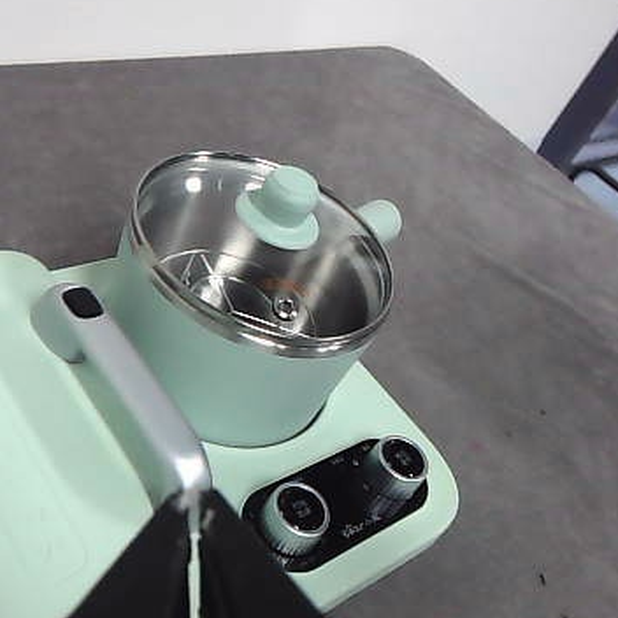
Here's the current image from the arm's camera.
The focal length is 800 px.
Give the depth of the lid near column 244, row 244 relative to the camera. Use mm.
445
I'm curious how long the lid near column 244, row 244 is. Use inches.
6.0
